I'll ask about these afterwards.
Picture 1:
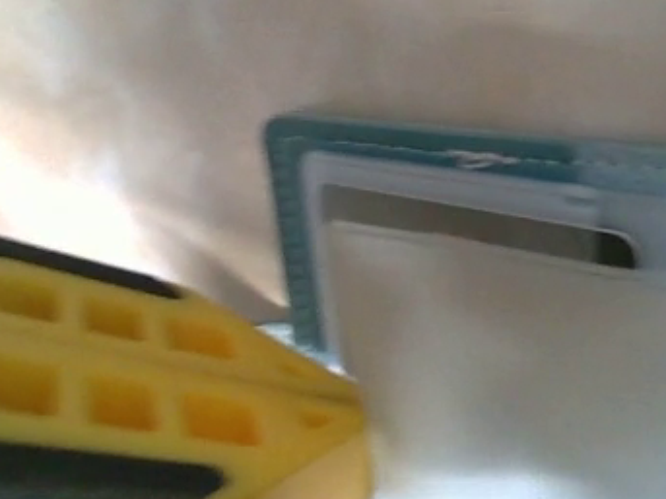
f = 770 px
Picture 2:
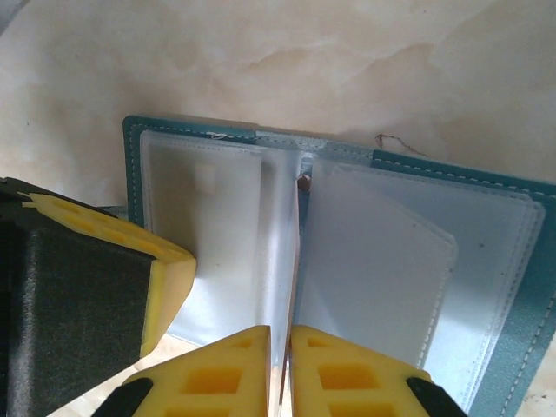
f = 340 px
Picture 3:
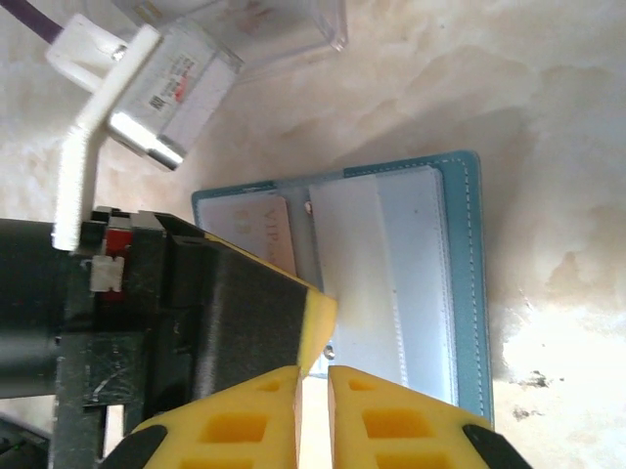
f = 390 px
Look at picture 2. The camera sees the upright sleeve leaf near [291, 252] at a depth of 12.8 centimetres.
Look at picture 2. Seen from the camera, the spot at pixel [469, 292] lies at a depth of 11.2 centimetres.
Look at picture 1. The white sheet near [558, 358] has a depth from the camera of 10.5 centimetres.
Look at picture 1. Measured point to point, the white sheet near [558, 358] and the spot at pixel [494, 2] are 4.9 centimetres apart.
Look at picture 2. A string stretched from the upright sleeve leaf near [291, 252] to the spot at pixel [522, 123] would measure 8.3 centimetres.
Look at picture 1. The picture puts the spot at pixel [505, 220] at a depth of 10.6 centimetres.
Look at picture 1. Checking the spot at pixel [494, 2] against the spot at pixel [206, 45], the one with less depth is the spot at pixel [494, 2].
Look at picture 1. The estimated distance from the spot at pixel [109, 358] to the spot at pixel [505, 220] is 5.4 centimetres.
